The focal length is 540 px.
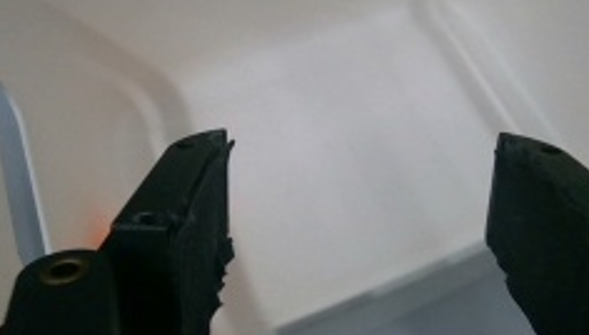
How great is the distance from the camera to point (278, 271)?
277mm

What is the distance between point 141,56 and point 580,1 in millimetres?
222

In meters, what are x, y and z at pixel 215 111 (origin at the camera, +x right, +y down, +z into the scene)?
(-0.045, -0.033, 0.313)

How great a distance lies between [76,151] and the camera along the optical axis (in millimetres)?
248

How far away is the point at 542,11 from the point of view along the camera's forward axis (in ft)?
0.885

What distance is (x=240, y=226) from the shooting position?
0.287 metres

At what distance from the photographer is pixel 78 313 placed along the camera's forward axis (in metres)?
0.062

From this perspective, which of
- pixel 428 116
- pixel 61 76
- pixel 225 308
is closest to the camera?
pixel 61 76

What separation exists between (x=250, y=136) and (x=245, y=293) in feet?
0.282

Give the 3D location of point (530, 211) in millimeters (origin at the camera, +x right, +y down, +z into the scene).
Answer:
(38, 7, 86)

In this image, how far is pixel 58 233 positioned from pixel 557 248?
0.180 meters

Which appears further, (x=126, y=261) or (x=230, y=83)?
(x=230, y=83)

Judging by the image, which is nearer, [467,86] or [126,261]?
[126,261]

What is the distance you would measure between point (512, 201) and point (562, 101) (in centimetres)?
21.9

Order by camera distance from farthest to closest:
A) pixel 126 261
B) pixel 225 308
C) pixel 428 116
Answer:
pixel 428 116
pixel 225 308
pixel 126 261

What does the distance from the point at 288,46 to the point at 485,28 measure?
4.60 inches

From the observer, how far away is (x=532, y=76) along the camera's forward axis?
0.293 metres

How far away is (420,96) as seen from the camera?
311 mm

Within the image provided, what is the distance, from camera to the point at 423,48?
32.3 cm

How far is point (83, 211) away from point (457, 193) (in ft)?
0.605

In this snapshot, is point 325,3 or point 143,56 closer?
point 143,56

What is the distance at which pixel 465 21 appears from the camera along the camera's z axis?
0.320 m

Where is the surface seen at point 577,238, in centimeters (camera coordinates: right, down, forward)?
(3.8, 1.0, 7.3)
